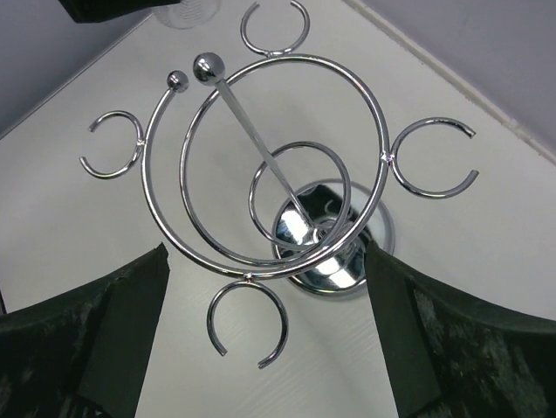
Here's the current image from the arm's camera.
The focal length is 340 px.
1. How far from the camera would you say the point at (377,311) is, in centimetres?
I'd say 13.0 centimetres.
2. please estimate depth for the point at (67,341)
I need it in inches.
About 3.1 inches from the camera.
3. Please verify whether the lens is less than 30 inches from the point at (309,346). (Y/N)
Y
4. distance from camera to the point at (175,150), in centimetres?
I'd say 52.2 centimetres.
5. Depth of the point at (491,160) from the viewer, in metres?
0.394 metres, roughly.
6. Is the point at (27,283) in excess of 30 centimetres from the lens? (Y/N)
Y
